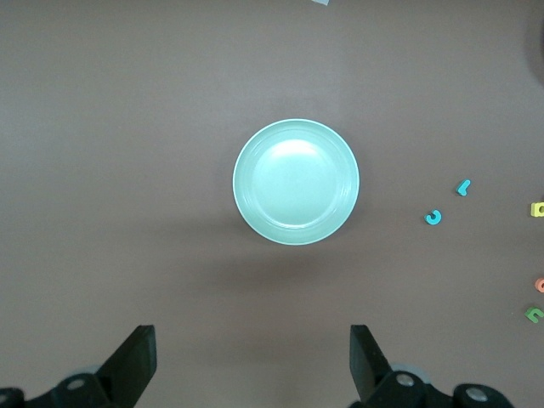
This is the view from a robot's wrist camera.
Q1. How far must the fingertips go to be at the blue plate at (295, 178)? Round it. Answer in a sentence.
A1. The distance from the fingertips to the blue plate is 38 centimeters.

